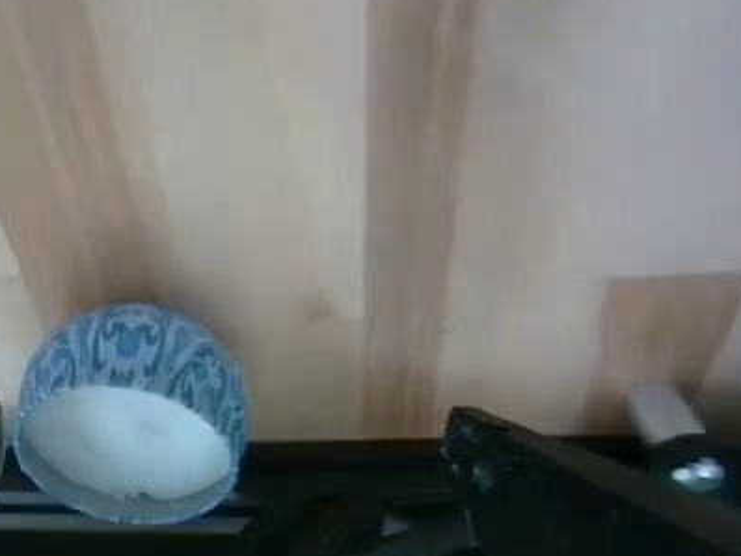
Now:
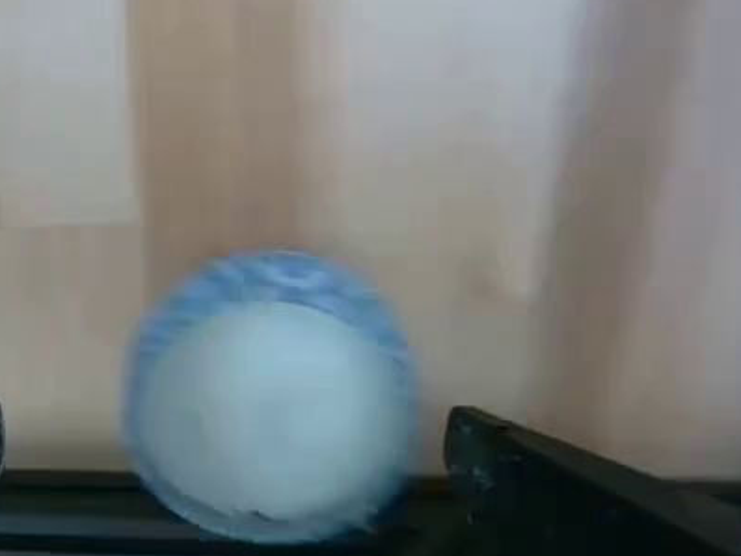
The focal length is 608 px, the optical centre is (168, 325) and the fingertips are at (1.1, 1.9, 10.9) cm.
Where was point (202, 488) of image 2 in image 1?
[90, 477]
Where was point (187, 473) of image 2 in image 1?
[76, 466]
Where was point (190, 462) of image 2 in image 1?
[79, 459]
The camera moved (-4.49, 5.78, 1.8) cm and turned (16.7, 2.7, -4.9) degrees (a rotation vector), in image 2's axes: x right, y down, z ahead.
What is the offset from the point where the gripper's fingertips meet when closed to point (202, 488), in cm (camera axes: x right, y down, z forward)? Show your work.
Same point in image 1: (90, 477)
Lens distortion: small
Corrected for the turn = (90, 477) rotated by (-16.7, -2.7, 4.9) degrees = (26, 679)
Parallax in y = 679 - 488 = 191 px
Pixels from centre = 679 - 325 = 354 px
Depth = (focal length * move down - pixels from centre * move ahead) / parallax = (608 * 5.78 - 354 * 1.8) / 191 = (3514.24 - 637.2) / 191 = 2877.04 / 191 = 15.1 cm
Right of the camera = (x - centre x) * depth / focal length = (202 - 168) * 15.1 / 608 = 0.8 cm
Down from the camera = (y - centre y) * depth / focal length = (488 - 325) * 15.1 / 608 = 4.0 cm
Offset = (right, down, depth) - fingertips = (0.8, 4.0, 15.1) - (1.1, 1.9, 10.9) = (-0.3, 2.1, 4.2) cm
If I closed now, would that point be between the fingertips? no
